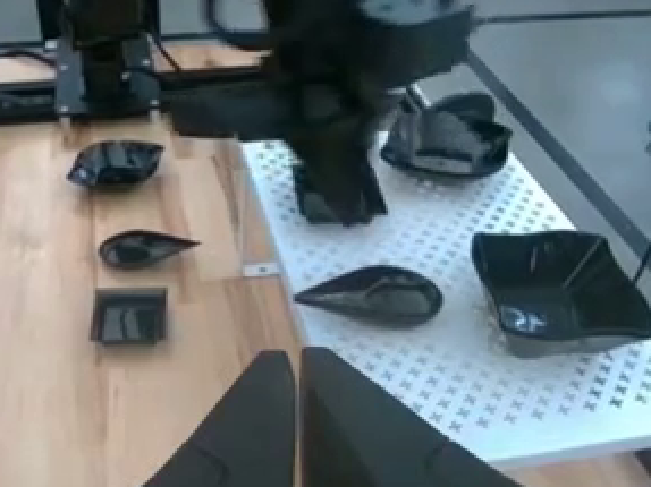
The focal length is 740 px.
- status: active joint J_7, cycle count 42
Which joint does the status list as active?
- J_7
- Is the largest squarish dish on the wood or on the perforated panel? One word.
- Panel
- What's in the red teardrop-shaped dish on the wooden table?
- That dish is black, not red, and looks empty.
- How much jaw opening does the wavy-edged plate located at (559, 284) require (m)?
- For the wavy-edged plate located at (559, 284), the width is 0.083 m.
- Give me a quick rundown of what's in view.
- Several glossy black dishes of different shapes sit on a wooden table and on a white perforated panel. A dark, blurry robot arm or gripper reaches in from the top, over the panel. Black gripper fingers show at the bottom edge, and there's dark equipment at the top left.
